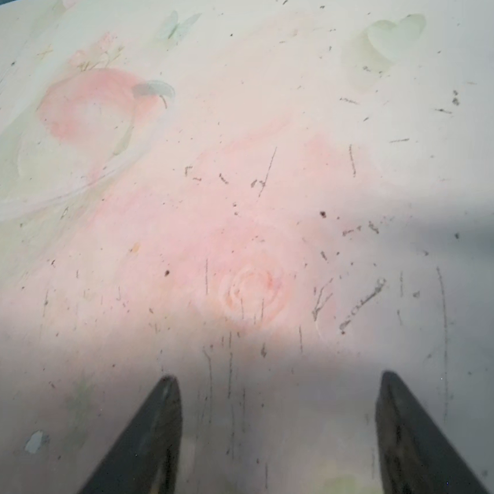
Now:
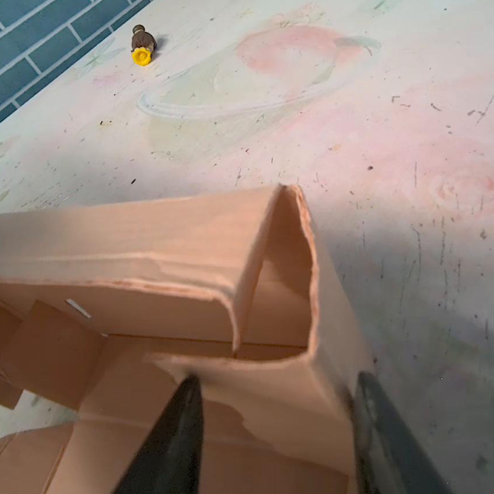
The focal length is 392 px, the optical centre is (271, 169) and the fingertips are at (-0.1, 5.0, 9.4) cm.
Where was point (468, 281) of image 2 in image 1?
[251, 416]
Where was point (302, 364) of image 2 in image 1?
out of view
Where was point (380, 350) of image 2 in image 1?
out of view
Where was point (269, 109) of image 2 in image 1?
[72, 198]
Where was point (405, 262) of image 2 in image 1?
[199, 400]
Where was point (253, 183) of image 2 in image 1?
[59, 310]
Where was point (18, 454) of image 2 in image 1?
out of view
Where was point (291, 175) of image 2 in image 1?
[95, 294]
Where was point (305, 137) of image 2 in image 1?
[107, 236]
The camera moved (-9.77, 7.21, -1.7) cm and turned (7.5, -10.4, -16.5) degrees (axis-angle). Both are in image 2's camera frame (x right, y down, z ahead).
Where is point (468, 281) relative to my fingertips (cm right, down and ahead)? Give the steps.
In image 1: (251, 416)
Lens distortion: small
Corrected for the turn = (251, 416) rotated by (-7.5, 10.4, 16.5) degrees = (239, 484)
Parallax in x = 239 - 468 = -229 px
Pixels from centre = 239 - 271 = -32 px
Depth = (focal length * move right - pixels from centre * move ahead) / parallax = (392 * (-9.77) - (-32) * (-1.7)) / (-229) = (-3829.84 - 54.4) / (-229) = -3884.24 / (-229) = 17.0 cm
Right of the camera: about 8.6 cm
Down from the camera: about 4.5 cm
Offset = (right, down, depth) - fingertips = (8.6, 4.5, 17.0) - (-0.1, 5.0, 9.4) = (8.7, -0.5, 7.6) cm
Would closing now pinch that exact spot? no
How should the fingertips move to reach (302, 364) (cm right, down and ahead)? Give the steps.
In image 1: out of view, so can't triangulate
Depth: about 7.9 cm
Right of the camera: about 0.6 cm
Down from the camera: about 3.7 cm
Offset = (right, down, depth) - fingertips = (0.6, 3.7, 7.9) - (-0.1, 5.0, 9.4) = (0.7, -1.3, -1.5) cm
Would closing now pinch that exact spot? no
